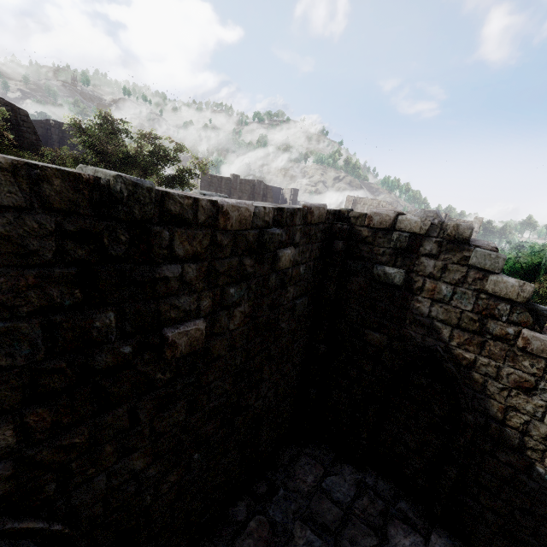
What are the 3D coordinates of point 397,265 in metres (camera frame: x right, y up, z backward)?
(2.91, 0.19, -6.39)

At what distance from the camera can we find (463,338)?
5.85 metres

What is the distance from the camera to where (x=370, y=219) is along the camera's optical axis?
21.4ft

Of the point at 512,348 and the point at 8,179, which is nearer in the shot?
the point at 8,179

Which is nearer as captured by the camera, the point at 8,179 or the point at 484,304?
the point at 8,179

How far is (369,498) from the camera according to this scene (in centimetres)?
694

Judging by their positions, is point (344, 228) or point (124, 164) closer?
point (344, 228)

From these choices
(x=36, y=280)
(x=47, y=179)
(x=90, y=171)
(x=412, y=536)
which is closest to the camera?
(x=47, y=179)

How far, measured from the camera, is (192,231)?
3.14 meters

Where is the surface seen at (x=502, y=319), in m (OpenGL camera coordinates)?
(4.56, -0.91, -5.43)

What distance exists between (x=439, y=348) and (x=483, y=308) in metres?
1.20

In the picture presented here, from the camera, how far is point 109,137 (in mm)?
21859

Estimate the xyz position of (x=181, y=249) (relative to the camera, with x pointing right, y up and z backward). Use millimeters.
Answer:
(-1040, 276, -3096)

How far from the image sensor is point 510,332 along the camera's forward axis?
17.7ft

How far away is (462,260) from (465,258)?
55 mm

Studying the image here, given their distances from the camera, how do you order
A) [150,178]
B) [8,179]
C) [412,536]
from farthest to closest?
1. [150,178]
2. [412,536]
3. [8,179]

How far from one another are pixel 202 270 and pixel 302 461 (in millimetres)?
6965

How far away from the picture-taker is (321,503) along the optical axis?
21.9ft

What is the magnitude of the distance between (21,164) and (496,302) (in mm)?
7234

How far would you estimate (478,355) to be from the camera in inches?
225

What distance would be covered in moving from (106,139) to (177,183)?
6.56 meters

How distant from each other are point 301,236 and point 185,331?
2990 mm

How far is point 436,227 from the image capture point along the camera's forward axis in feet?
19.3
